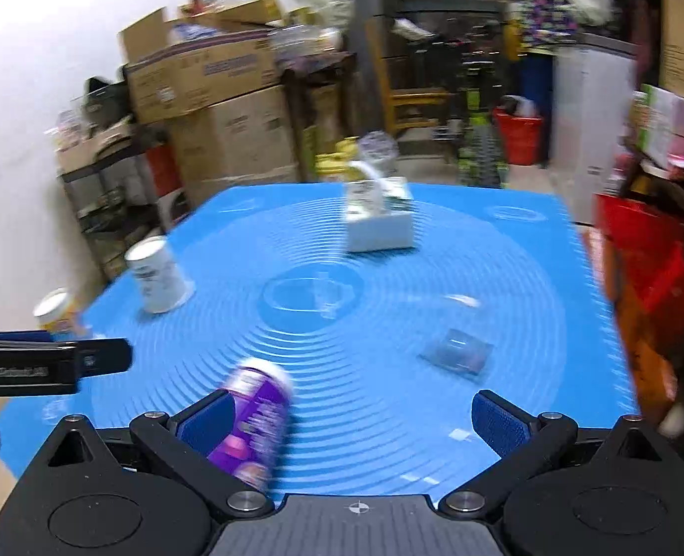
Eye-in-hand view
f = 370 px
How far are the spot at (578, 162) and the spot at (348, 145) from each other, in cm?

Estimated: 112.1 cm.

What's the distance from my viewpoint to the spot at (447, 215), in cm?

I'd estimate 54.0 cm.

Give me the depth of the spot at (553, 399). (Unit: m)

Roughly 0.257 m from the viewpoint.

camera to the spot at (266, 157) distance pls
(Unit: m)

The camera is 1.296 m from the spot at (266, 157).

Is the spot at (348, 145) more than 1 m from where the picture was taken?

Yes

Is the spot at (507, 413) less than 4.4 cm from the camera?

No

